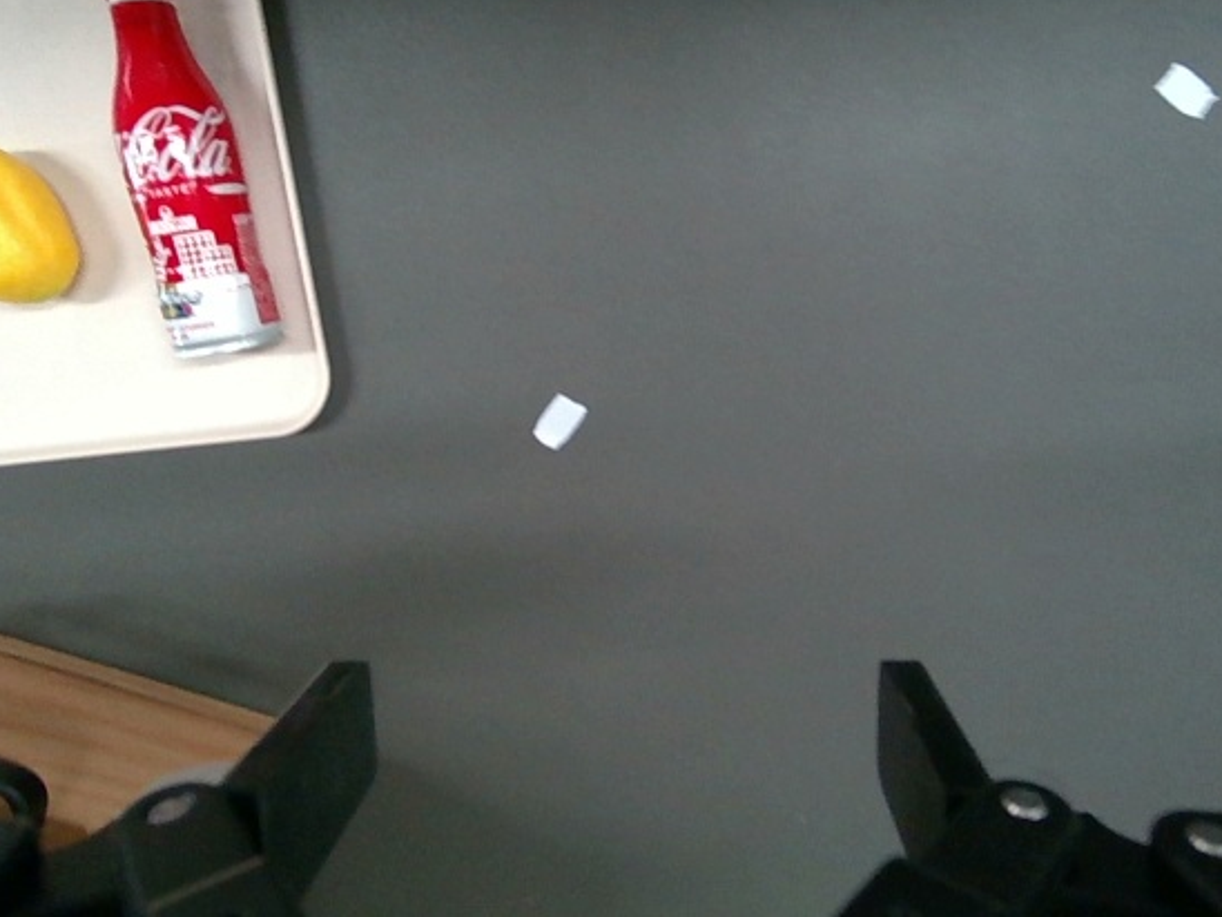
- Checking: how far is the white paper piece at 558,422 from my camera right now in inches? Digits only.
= 18.8
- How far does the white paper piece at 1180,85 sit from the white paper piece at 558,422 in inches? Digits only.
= 14.9
